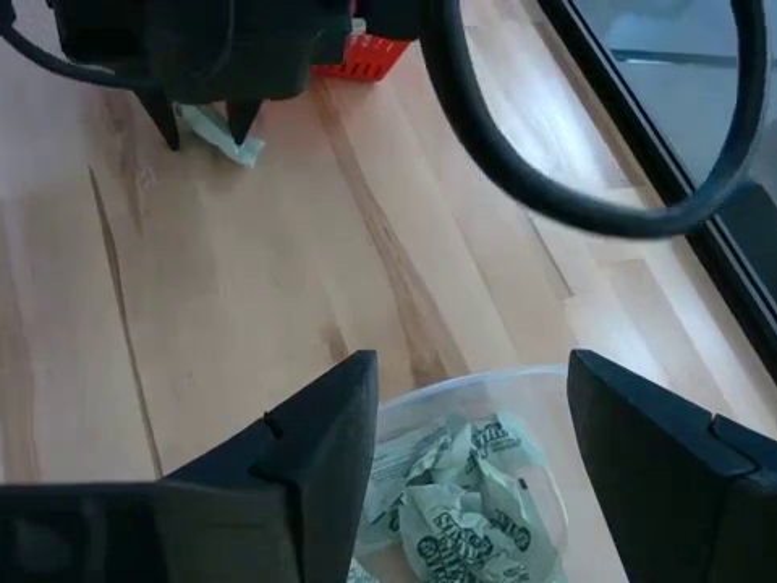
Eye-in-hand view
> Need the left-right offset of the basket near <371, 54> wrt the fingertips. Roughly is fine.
Left by 0.05 m.
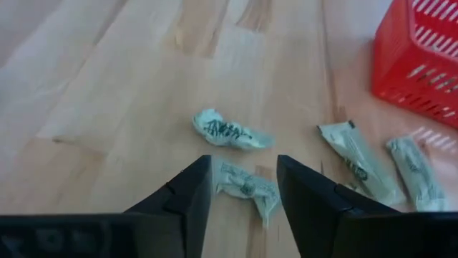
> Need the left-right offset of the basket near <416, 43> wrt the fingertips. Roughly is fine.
Right by 0.11 m.
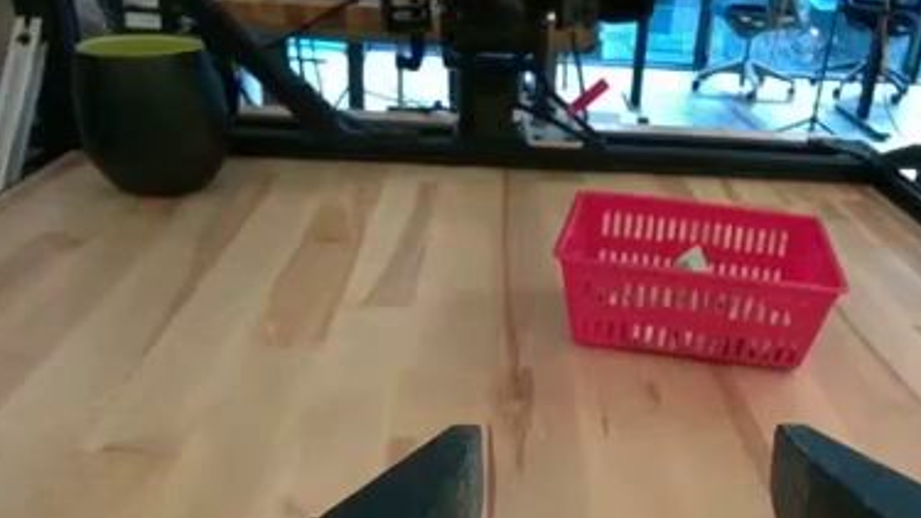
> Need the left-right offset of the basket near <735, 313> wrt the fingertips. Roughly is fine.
Right by 0.07 m.
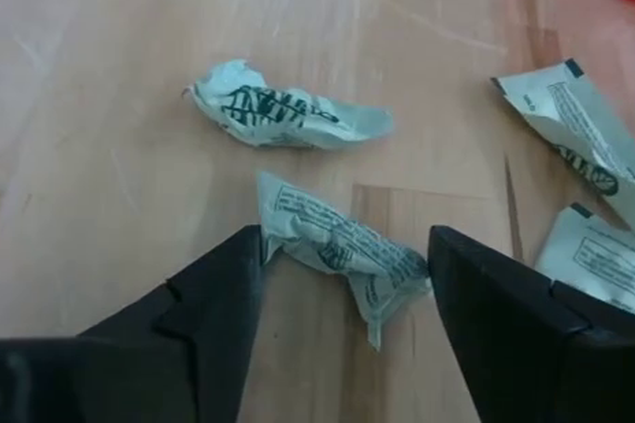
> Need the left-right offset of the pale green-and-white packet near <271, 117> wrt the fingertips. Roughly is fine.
Left by 0.02 m.
